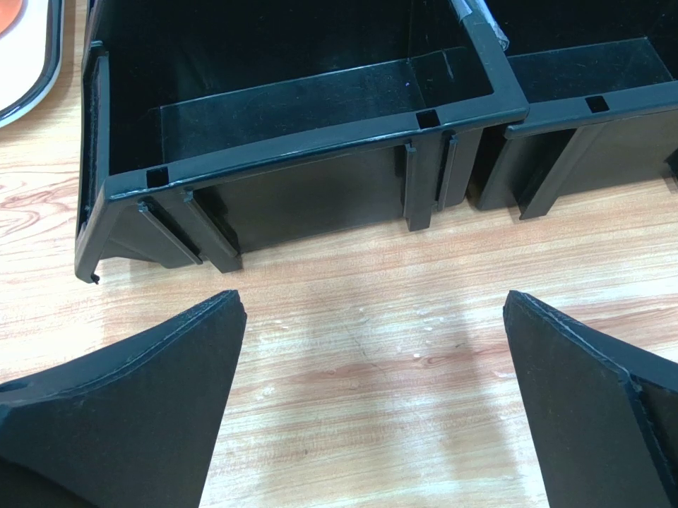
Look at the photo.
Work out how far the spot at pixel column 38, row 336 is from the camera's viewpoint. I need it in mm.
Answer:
213 mm.
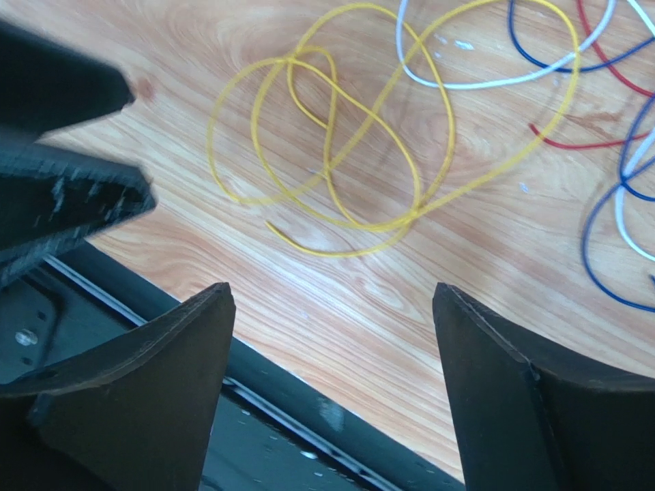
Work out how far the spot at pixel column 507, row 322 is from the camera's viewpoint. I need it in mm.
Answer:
105 mm.
